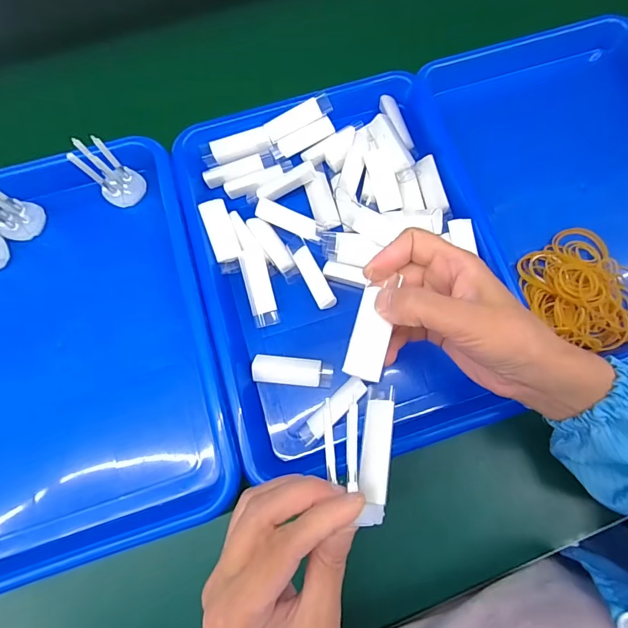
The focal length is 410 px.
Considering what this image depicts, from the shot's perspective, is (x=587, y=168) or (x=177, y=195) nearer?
(x=177, y=195)

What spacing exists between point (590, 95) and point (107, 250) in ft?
1.76

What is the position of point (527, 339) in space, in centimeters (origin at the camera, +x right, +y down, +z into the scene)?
(11.9, 1.4, 21.2)

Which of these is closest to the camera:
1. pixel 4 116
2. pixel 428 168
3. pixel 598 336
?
pixel 598 336

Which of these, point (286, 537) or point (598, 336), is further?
point (598, 336)

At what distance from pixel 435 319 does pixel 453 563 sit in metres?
0.22

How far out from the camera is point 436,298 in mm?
216

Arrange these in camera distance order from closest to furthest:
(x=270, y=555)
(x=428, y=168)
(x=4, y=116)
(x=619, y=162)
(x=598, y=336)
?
(x=270, y=555) < (x=598, y=336) < (x=428, y=168) < (x=619, y=162) < (x=4, y=116)

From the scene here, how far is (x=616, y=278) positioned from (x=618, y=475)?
17.1cm

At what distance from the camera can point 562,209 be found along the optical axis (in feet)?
1.58

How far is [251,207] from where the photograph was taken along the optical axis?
374 mm

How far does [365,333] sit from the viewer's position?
238 mm

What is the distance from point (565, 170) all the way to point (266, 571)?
0.52m

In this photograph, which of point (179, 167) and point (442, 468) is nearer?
point (442, 468)

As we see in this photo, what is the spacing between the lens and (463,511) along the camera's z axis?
322 mm

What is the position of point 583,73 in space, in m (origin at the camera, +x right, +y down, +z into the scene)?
(0.301, -0.269, 0.408)

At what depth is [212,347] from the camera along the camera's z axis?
336mm

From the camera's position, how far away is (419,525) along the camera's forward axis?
322 millimetres

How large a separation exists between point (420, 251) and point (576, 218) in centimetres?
35.4

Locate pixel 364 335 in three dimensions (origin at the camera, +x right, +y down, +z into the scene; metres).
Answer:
(0.031, 0.012, 0.238)

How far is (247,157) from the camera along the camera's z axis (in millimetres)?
398

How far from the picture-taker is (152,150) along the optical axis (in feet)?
1.26

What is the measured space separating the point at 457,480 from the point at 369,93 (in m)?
0.36
